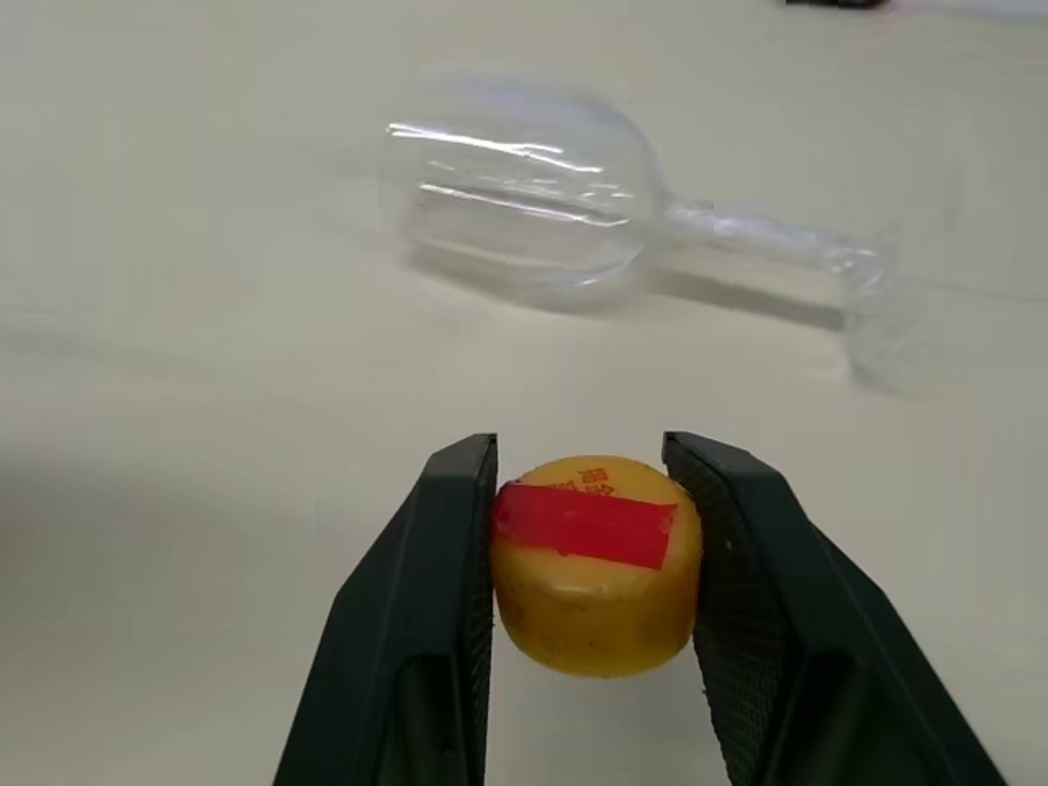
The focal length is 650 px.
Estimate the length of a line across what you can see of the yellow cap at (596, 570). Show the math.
Actual size ≈ 2.8 cm
Endpoints: (596, 456), (596, 677)
Size in the image = 677 - 456 = 221 px
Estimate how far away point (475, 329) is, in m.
0.223
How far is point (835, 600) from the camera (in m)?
0.062
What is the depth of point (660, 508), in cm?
7.8
